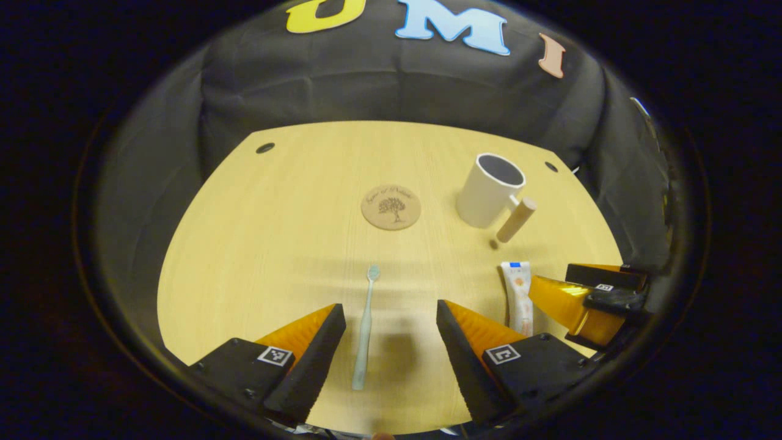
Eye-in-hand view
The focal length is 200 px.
A grasp on the round cork coaster requires a jaw opening of about 0.094 m.
The z-distance from the camera to the white cup is 0.219 m.
